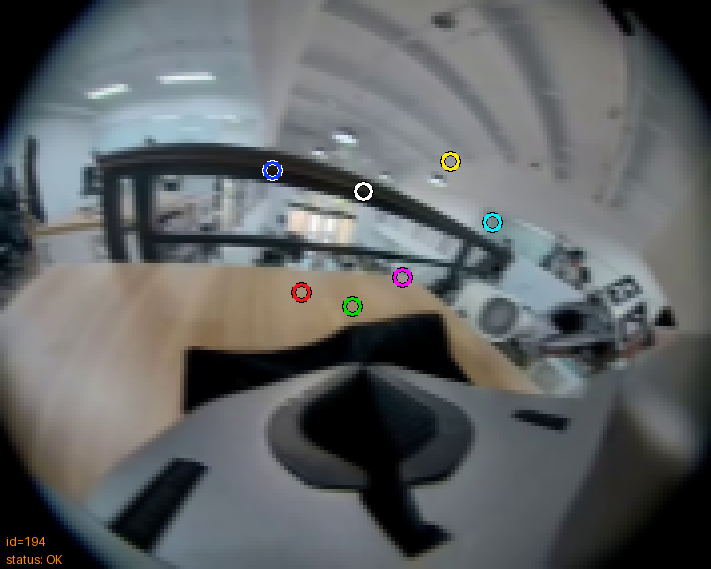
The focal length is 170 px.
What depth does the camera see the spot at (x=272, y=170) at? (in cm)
Depth: 33.7 centimeters.
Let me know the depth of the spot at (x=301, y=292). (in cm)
32.9 centimeters or so.
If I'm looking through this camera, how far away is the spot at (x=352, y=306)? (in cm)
About 34.3 centimeters from the camera.
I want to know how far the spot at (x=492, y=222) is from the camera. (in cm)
Roughly 501.9 centimeters from the viewpoint.
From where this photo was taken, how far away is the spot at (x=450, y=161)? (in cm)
460.3 centimeters, roughly.
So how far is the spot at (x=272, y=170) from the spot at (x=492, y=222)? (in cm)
That's roughly 710.2 centimeters.
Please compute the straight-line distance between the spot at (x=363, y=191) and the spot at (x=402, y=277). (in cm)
Somewhere around 31.3 centimeters.
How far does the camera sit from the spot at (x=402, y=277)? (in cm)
Depth: 58.7 centimeters.
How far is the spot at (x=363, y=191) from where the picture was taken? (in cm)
The depth is 47.1 centimeters.
